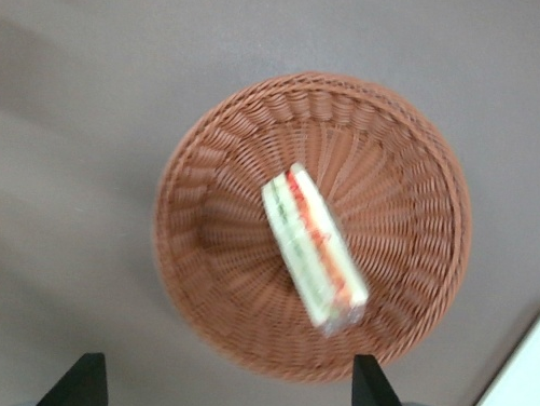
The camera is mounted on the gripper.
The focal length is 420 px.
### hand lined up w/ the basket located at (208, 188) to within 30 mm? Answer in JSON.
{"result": false}

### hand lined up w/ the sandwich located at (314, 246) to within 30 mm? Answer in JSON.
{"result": false}

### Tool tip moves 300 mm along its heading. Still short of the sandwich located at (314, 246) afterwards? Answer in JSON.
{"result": false}

